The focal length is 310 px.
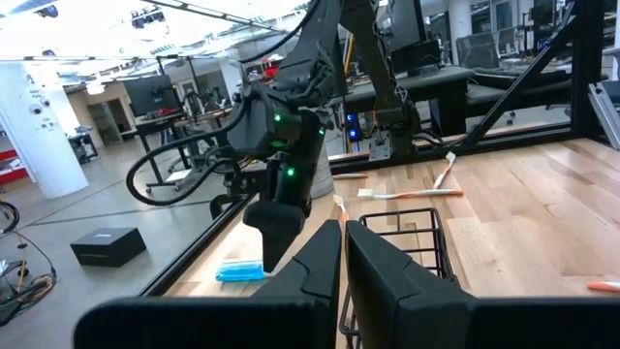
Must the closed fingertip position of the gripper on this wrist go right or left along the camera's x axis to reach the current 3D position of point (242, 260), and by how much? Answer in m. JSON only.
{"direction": "left", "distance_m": 0.117}

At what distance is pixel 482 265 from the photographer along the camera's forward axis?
1.149 feet

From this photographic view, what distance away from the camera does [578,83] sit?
1.919 ft

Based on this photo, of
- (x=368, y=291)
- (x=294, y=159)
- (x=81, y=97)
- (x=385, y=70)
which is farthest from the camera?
(x=81, y=97)

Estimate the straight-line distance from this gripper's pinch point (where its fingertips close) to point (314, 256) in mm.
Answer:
35

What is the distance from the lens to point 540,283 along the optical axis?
1.014 ft

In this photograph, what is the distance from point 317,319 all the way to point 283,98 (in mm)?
305

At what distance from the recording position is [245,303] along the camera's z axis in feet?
0.11

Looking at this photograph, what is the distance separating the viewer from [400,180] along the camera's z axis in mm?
612

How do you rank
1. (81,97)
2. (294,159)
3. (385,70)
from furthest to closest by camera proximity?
(81,97), (385,70), (294,159)

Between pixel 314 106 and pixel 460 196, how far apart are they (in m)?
0.31

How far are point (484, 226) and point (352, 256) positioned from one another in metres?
0.39

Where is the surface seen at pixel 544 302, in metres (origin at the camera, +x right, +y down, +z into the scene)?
(0.026, 0.014, 0.035)

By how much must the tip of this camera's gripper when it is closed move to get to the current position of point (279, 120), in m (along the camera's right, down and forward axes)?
(-0.043, -0.075, 0.203)

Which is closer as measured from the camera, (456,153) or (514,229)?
(514,229)

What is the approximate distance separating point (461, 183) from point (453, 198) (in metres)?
0.05

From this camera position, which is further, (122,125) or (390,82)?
(122,125)

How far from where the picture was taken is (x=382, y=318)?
0.221ft

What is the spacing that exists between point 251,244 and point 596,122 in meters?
0.68

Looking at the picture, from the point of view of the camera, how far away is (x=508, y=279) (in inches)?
12.68

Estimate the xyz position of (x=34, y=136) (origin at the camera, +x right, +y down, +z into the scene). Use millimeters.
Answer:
(-3323, -485, 3701)

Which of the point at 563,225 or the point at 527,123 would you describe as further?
the point at 527,123

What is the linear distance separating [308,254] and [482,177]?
1.797 feet

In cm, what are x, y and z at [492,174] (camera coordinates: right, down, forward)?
(31.3, -0.5, 54.2)

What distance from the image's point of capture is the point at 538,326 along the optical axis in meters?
0.04

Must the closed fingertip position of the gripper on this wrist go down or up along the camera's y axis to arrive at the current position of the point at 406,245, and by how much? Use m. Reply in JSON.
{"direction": "down", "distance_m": 0.071}

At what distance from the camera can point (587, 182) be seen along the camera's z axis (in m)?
0.45
